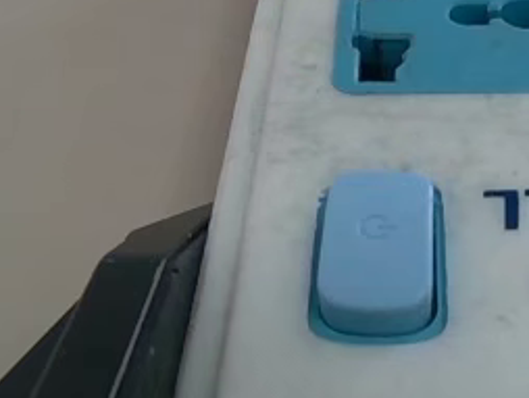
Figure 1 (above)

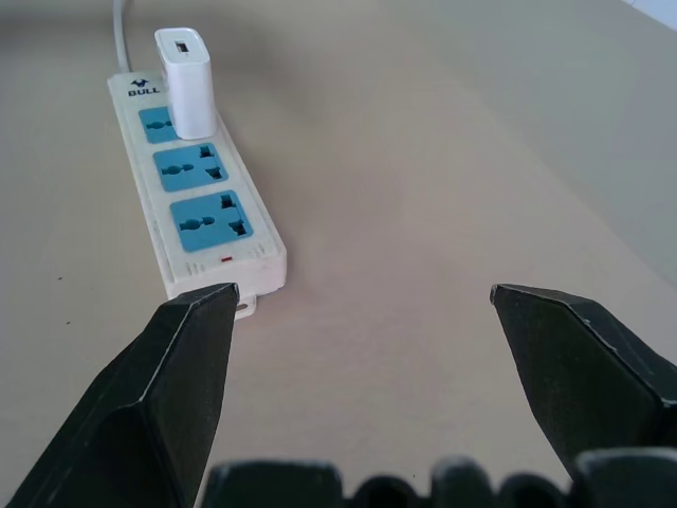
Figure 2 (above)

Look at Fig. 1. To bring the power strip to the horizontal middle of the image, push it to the left.
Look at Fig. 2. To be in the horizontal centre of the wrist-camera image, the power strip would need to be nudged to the right.
